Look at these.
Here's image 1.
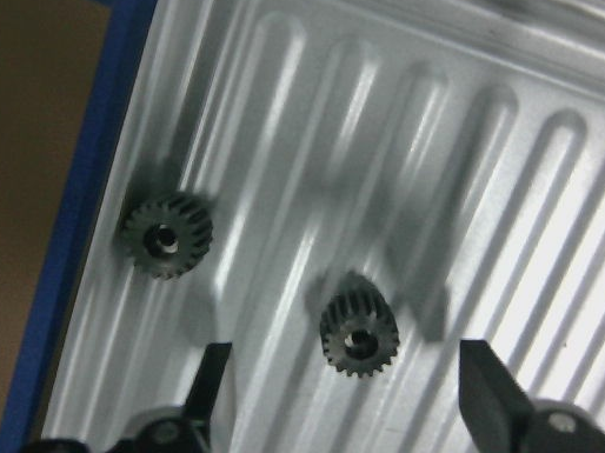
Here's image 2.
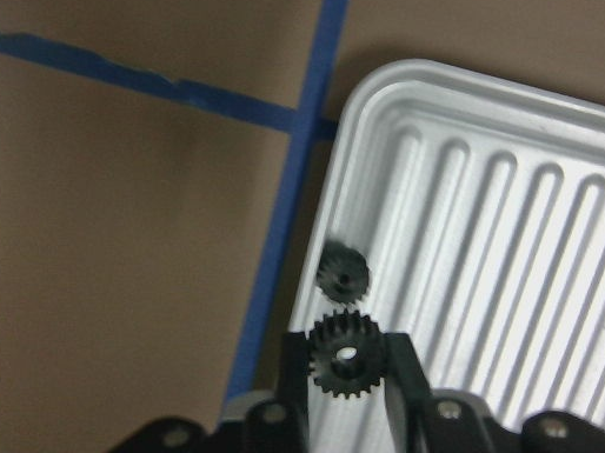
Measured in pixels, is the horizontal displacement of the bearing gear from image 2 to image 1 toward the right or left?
left
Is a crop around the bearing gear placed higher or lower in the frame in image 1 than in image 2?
higher
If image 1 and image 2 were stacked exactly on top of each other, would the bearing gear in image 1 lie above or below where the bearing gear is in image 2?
above
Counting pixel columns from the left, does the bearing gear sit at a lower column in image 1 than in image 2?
yes
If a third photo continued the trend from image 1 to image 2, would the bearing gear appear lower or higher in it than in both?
lower
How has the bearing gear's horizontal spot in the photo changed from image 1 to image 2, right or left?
right
